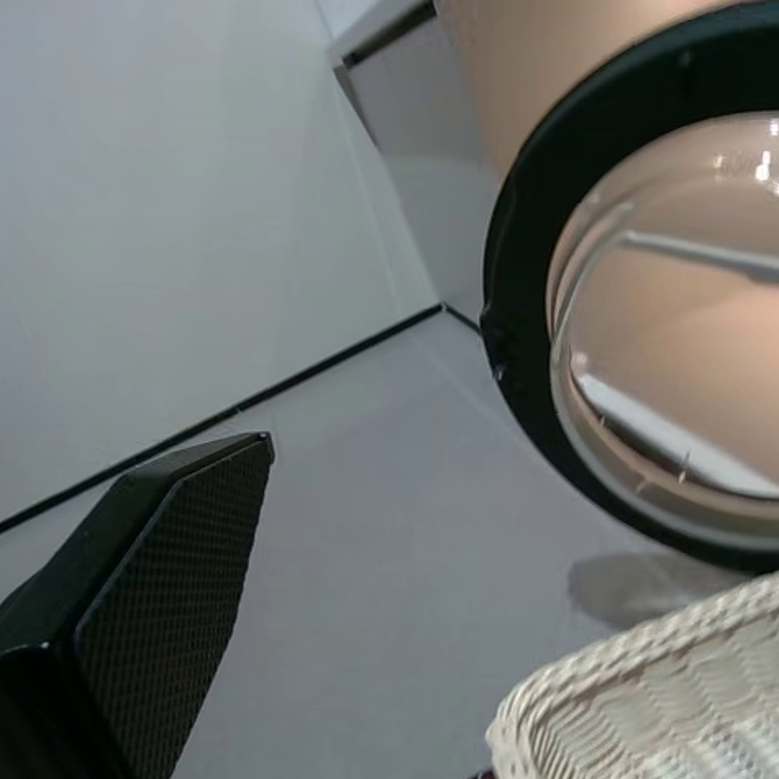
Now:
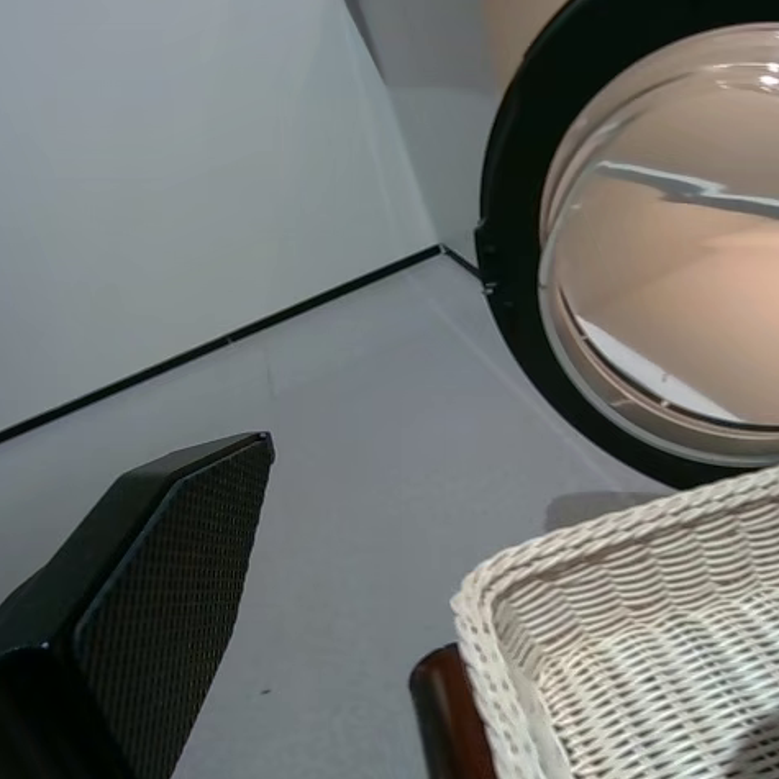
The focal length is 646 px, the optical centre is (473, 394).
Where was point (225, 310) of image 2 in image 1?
[231, 382]
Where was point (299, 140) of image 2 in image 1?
[297, 212]
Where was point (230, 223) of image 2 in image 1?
[233, 297]
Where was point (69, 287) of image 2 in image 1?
[77, 370]
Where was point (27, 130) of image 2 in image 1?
[33, 221]
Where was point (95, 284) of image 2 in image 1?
[103, 365]
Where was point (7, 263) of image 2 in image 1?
[15, 350]
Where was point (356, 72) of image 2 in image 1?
[349, 144]
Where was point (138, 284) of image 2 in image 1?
[145, 362]
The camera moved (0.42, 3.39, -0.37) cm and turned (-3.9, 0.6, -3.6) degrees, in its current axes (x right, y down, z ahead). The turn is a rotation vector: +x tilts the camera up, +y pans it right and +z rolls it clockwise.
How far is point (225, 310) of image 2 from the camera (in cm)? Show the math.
Same point in image 1: (231, 382)
Lens distortion: small
With the camera's turn undone = (231, 382) rotated by (3.9, -0.6, 3.6) degrees = (225, 322)
Disparity in y = 322 - 310 = 12 px
Pixels from centre = 322 - 394 = -72 px
Depth = (focal length × move down - pixels from centre × move ahead) / disparity = (646 × 3.39 - (-72) × (-0.37)) / 12 = (2189.94 - 26.64) / 12 = 2163.3 / 12 = 180.3 cm
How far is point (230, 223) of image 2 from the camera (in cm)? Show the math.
Same point in image 1: (233, 297)
Lens distortion: small
With the camera's turn undone = (233, 297) rotated by (3.9, -0.6, 3.6) degrees = (230, 236)
Disparity in y = 236 - 223 = 13 px
Pixels from centre = 236 - 394 = -158 px
Depth = (focal length × move down - pixels from centre × move ahead) / disparity = (646 × 3.39 - (-158) × (-0.37)) / 13 = (2189.94 - 58.46) / 13 = 2131.48 / 13 = 164.0 cm
